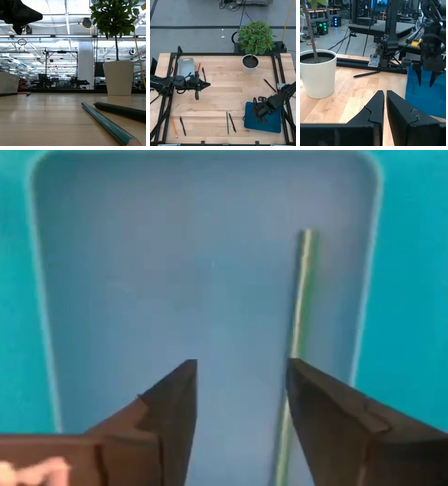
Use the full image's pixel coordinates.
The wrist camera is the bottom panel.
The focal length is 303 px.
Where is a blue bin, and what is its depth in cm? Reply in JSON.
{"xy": [99, 261], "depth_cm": 15.3}
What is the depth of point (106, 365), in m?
0.167
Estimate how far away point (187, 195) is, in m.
0.142
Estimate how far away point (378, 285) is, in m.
0.143
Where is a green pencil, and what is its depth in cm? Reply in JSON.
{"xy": [297, 318], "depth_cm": 15.1}
